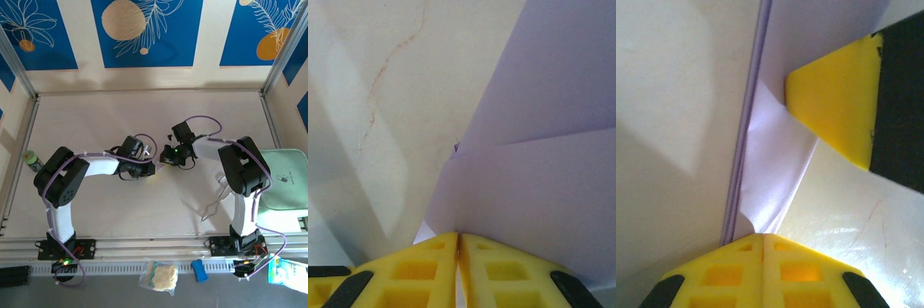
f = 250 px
In the camera picture, the vertical way to aim at the paper seen at [771, 155] is up.
Seen from the wrist camera, the paper seen at [771, 155] is offset from the fingertips by 0.003 m right.
